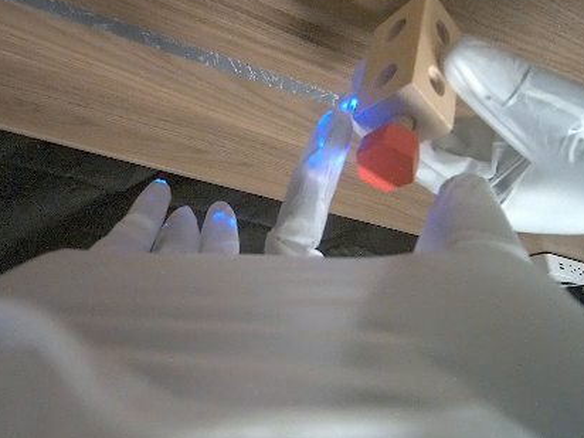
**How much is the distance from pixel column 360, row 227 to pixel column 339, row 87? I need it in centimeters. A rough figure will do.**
36 centimeters

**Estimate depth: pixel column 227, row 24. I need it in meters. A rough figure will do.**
0.29 meters

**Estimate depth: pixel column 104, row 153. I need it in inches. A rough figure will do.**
19 inches

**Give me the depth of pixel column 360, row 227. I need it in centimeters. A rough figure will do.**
68 centimeters

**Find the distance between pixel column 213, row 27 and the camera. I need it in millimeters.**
295 millimeters

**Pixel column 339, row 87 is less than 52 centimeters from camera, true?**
Yep

